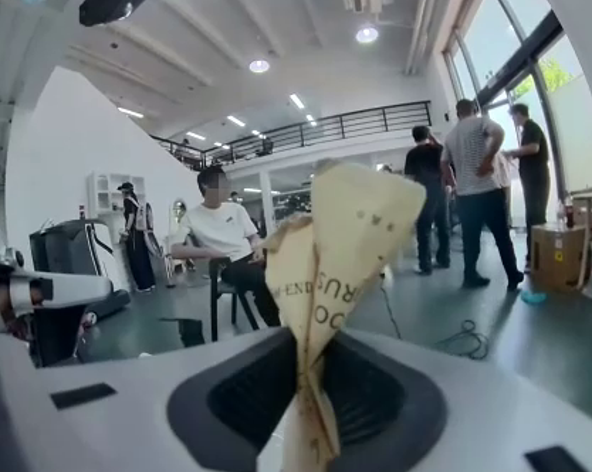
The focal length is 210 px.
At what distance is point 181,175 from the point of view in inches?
186.42

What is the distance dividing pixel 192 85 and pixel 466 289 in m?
9.432

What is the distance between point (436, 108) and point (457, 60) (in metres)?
1.451

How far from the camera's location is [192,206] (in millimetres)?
5073

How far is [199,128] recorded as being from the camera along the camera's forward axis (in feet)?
25.526

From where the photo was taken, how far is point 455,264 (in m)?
2.184

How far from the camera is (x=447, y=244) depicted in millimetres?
2179

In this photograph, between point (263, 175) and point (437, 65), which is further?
point (263, 175)

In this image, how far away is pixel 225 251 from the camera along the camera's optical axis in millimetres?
1394

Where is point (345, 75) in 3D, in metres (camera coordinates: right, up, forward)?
(1.466, 5.007, 5.495)

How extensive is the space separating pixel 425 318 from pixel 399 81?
690.0 cm

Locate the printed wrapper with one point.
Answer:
[327,270]

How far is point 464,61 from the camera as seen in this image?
294.4 cm

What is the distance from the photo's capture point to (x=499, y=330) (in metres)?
0.908

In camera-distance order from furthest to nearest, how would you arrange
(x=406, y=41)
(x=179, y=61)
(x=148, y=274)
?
(x=179, y=61) > (x=406, y=41) > (x=148, y=274)

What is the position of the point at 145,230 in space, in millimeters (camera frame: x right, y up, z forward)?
(-2389, 60, 3064)

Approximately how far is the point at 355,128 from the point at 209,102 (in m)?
5.404

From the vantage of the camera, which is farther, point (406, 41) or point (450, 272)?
point (406, 41)
